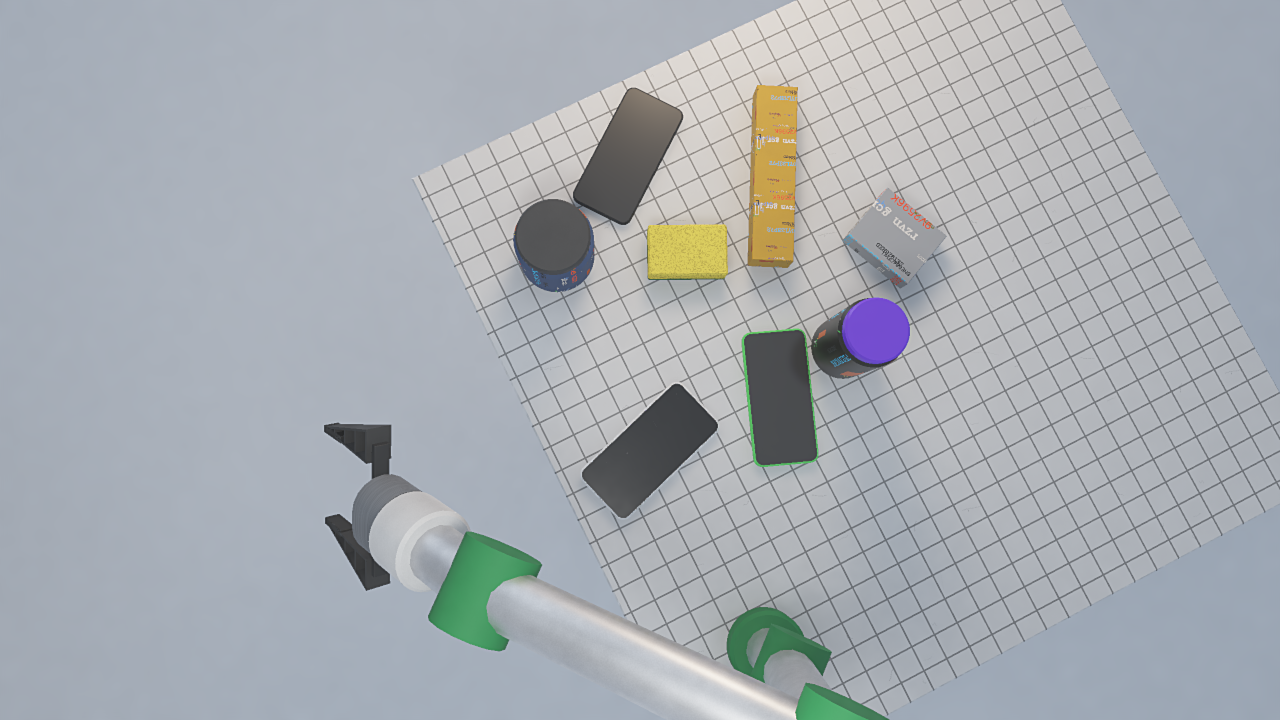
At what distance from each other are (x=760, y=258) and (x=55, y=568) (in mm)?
1581

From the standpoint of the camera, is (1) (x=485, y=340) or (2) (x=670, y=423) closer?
(2) (x=670, y=423)

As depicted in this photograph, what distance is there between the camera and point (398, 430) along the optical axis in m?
1.930

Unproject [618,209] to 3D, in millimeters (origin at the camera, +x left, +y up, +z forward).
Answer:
(24, 169, 1096)

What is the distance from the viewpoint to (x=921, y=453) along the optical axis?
108.7 cm

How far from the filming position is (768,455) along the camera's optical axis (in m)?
1.072

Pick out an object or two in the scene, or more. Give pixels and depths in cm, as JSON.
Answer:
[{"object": "jar", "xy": [860, 338], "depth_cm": 94.6}]

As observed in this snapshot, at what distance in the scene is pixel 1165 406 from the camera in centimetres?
110.3

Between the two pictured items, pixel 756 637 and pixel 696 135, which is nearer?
pixel 756 637

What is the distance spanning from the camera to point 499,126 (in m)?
2.006

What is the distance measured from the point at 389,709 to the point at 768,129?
1368 millimetres

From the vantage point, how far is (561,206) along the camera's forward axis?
1000 mm

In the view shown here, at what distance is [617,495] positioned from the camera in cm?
106.1

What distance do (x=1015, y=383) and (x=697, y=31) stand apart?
1.224 metres

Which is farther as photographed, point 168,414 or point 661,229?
point 168,414

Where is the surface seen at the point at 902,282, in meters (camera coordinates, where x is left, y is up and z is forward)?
(-0.292, 0.086, 1.085)

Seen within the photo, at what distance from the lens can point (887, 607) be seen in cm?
106.7

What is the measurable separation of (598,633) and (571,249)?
17.82 inches
